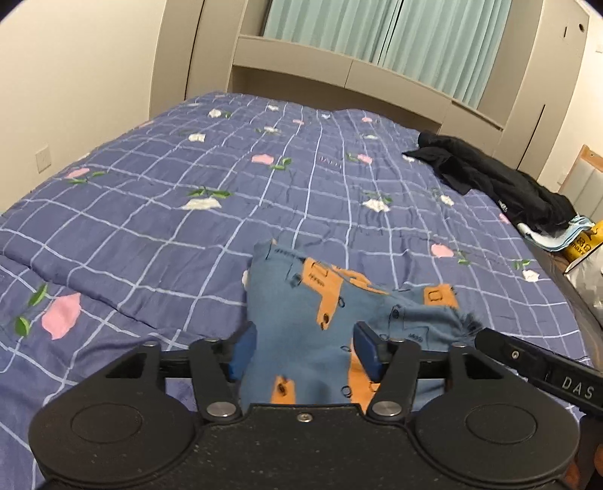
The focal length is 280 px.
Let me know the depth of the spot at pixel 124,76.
About 1.087 m from the camera.

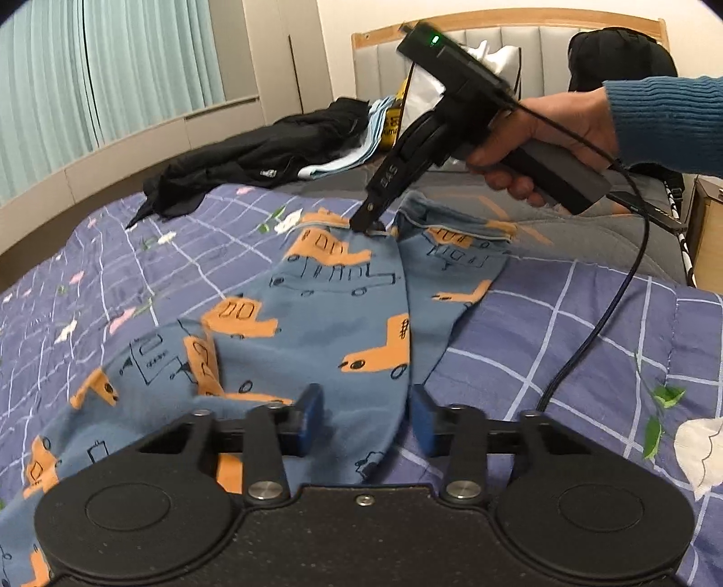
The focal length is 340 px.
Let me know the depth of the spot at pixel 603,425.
About 0.131 m from the camera.

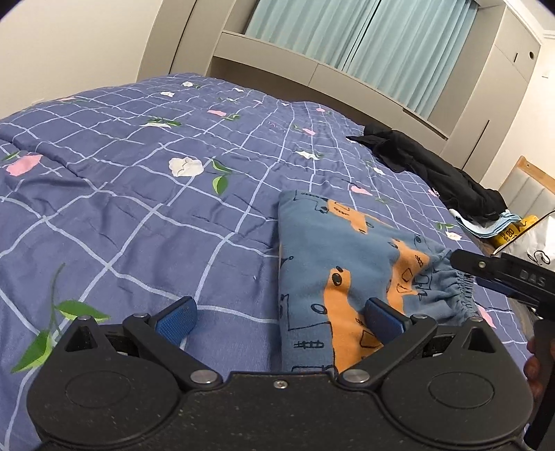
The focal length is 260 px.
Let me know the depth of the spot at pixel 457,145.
About 1.620 m from the camera.

